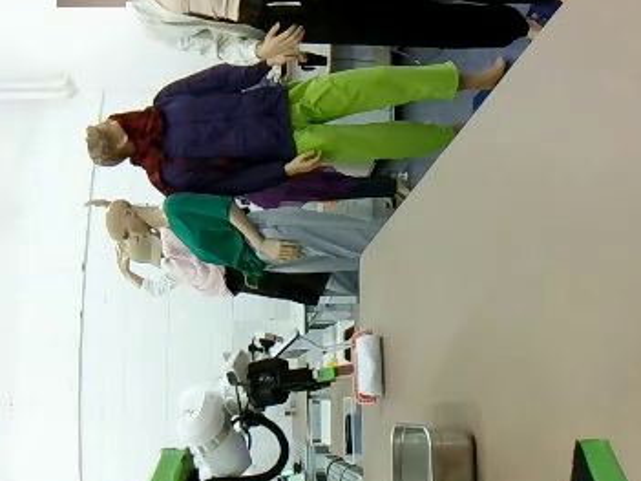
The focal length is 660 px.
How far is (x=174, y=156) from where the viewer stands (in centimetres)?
261.0

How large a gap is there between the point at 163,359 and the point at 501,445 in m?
4.590

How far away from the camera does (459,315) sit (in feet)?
2.545

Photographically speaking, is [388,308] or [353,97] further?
[353,97]

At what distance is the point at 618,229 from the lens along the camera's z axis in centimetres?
43.9

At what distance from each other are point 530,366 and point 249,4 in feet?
5.462

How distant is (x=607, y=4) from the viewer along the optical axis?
1.501ft

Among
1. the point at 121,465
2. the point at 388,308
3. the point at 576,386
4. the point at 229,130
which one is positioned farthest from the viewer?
the point at 121,465

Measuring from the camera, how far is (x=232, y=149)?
2.619m

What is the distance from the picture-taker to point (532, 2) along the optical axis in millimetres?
2132

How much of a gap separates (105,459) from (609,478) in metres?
5.080

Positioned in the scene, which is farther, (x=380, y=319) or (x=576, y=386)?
(x=380, y=319)

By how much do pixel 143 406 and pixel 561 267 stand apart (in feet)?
15.508

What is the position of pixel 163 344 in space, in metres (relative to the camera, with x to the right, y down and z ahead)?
(-1.219, 0.784, 4.971)

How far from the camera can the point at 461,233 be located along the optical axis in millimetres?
780

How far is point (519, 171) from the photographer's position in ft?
2.035

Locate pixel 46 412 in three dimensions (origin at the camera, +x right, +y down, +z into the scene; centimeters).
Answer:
(-209.4, 125.1, 460.8)

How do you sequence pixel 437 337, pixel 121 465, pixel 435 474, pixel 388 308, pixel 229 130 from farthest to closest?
1. pixel 121 465
2. pixel 229 130
3. pixel 388 308
4. pixel 437 337
5. pixel 435 474

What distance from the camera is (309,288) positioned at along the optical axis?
294.7 cm

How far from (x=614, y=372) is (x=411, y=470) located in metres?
0.463

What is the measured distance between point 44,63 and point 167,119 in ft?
9.678

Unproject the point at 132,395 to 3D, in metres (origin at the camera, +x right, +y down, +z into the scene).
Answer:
(-1.449, 1.154, 4.819)

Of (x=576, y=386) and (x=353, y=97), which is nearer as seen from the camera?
(x=576, y=386)
